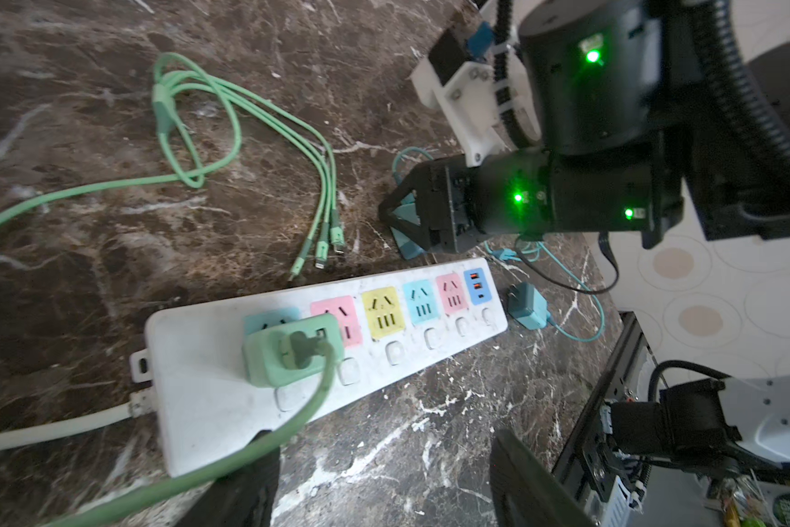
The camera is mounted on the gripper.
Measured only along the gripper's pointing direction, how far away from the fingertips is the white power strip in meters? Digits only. 0.164
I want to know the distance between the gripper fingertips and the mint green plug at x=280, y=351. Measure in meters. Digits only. 0.076
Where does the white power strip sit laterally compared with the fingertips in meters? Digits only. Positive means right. 0.050
